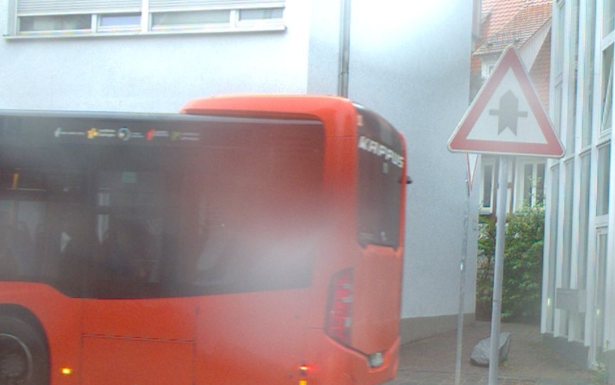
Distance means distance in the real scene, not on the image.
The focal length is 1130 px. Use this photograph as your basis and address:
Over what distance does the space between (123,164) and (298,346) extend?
2.33 meters

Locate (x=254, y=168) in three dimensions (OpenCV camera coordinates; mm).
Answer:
(-474, -204, 10449)

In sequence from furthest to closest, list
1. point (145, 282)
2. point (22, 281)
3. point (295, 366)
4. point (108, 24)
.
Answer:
1. point (108, 24)
2. point (145, 282)
3. point (22, 281)
4. point (295, 366)

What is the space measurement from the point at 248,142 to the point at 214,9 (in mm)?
6559

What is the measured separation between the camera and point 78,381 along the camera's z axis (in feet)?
35.5

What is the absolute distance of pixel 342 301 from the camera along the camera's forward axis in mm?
10154

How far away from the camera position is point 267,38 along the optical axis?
1627 cm

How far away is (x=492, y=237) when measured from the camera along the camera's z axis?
2649 cm

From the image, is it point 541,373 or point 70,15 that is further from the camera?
point 70,15

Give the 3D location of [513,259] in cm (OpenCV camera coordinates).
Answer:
(478, 149, 2603)

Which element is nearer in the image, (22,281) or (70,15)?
(22,281)

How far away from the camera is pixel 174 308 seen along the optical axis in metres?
10.6

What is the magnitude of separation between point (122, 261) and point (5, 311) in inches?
49.6

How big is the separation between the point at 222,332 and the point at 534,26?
22272 millimetres

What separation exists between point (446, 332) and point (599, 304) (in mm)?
5603

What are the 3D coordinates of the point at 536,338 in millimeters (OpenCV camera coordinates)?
(4546, 2763, 22110)

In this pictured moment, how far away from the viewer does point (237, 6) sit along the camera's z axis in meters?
16.7

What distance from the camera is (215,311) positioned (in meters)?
10.5

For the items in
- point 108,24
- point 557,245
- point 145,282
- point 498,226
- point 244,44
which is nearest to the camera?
point 145,282

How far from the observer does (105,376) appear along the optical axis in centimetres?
1075

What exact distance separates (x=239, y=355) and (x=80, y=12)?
8.87 m

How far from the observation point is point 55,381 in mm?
11195

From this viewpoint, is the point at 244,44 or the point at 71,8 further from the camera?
the point at 71,8
